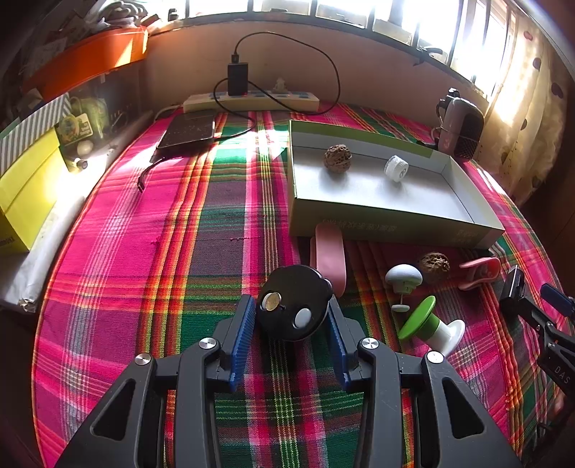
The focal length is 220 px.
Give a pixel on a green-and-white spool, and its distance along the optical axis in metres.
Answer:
(429,324), 0.101 metres

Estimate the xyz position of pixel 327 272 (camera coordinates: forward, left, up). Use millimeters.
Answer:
(122, -22, -15)

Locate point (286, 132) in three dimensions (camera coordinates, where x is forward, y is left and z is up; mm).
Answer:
(282, 1, 157)

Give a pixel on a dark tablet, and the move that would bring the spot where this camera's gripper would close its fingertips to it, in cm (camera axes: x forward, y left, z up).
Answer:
(189, 130), offset (12.1, 13.4, 19.1)

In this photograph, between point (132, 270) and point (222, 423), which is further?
point (132, 270)

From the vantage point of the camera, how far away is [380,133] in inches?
13.57

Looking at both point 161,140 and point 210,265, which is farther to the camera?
point 161,140

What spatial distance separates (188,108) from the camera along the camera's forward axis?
1.043ft

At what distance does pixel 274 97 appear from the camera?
0.342m

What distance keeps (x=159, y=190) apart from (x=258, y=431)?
0.213m

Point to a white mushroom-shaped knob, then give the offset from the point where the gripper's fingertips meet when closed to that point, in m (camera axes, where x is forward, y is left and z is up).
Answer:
(403,279), offset (-0.006, -0.073, 0.013)

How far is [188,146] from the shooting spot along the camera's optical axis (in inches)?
8.97

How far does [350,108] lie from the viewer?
0.435 metres

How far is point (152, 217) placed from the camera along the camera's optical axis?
0.538ft

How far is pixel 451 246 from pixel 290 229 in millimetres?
159

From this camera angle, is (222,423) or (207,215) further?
(207,215)

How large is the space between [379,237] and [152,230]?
183 mm

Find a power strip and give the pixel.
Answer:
(252, 101)

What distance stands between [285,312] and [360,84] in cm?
56.2

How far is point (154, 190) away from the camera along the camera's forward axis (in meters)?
0.187

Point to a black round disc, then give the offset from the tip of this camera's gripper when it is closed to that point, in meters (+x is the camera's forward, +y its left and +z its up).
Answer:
[293, 301], offset (-0.022, -0.003, 0.006)

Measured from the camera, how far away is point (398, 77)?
397 mm
